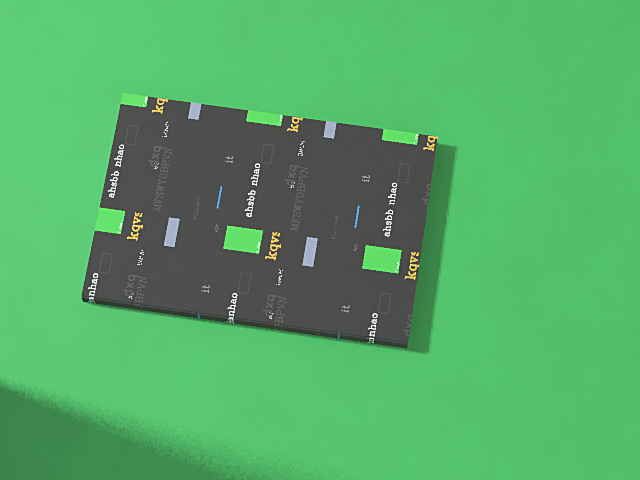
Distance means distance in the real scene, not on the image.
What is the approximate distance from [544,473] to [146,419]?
0.772ft

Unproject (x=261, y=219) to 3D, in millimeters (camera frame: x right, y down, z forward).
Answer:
(-35, -12, 1182)

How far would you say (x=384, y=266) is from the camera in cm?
117.1

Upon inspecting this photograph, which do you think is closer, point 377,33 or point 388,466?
point 388,466

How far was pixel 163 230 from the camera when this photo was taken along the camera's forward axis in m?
1.18

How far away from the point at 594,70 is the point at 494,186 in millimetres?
102

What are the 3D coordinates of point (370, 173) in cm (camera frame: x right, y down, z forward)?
(3.1, -4.1, 119.2)

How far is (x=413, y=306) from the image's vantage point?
46.14 inches

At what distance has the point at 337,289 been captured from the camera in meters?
1.17

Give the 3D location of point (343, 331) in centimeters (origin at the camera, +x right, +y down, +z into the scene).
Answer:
(1.4, 5.4, 115.7)

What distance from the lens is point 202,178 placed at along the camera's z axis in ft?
3.91

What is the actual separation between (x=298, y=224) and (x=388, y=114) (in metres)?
0.10

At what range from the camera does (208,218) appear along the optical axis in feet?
3.88

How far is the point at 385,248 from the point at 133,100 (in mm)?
183

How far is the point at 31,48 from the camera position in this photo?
123.2cm

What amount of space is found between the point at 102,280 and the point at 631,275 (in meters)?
0.32

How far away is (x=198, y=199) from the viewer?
118.6cm

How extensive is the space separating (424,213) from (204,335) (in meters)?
0.15

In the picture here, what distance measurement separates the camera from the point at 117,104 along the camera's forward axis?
1218mm
